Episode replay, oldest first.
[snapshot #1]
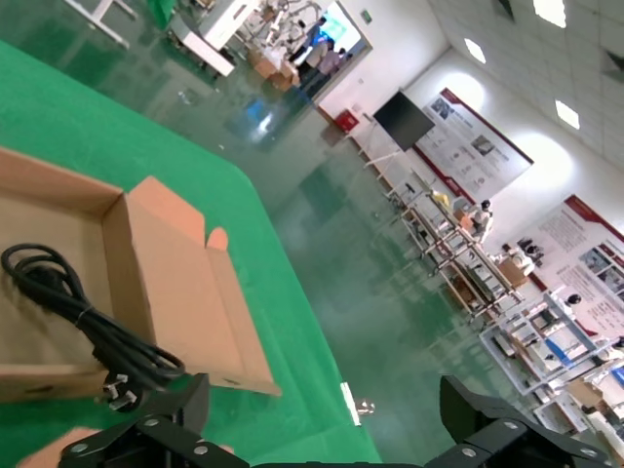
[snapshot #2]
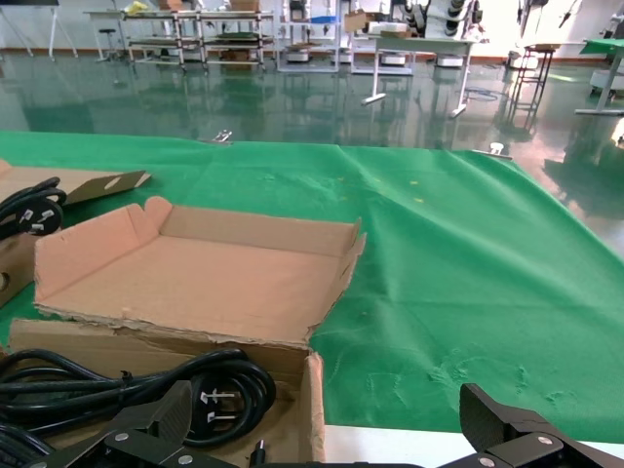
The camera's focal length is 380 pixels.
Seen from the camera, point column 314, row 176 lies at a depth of 2.0 feet.
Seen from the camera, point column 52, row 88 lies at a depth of 13.5 feet.
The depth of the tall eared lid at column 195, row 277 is 1.2 feet.
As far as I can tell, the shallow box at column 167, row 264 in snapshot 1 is 1.6 feet from the camera.
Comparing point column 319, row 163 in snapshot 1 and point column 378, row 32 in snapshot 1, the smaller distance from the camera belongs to point column 319, row 163 in snapshot 1.
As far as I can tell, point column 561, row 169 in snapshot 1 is 16.9 feet from the camera.
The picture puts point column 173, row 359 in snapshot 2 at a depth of 0.9 feet.
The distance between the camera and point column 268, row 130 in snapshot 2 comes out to 10.0 feet.
